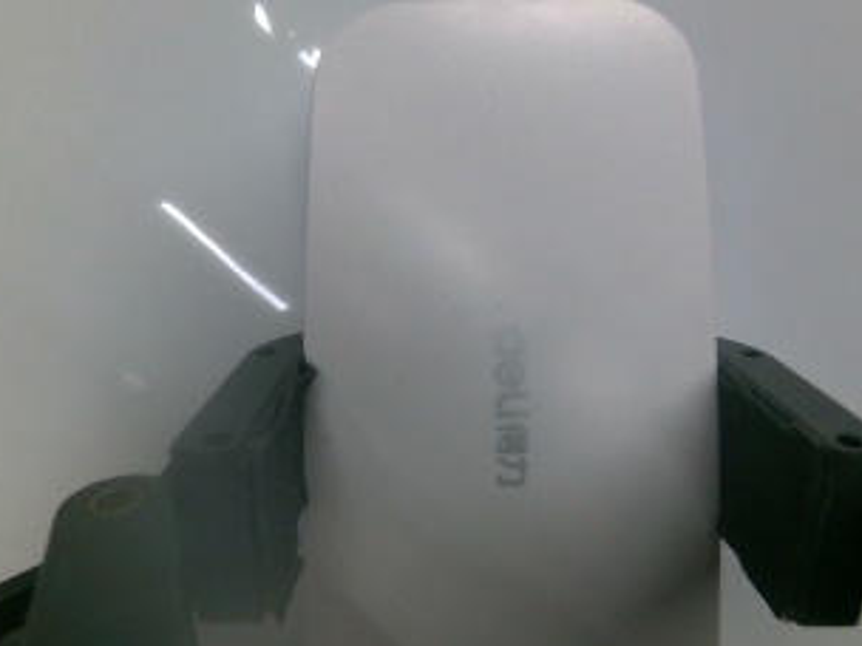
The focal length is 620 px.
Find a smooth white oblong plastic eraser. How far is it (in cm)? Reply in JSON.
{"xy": [508, 522], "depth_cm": 8.6}
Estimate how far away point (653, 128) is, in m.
0.090
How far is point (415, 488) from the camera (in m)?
0.087
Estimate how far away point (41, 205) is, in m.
0.125
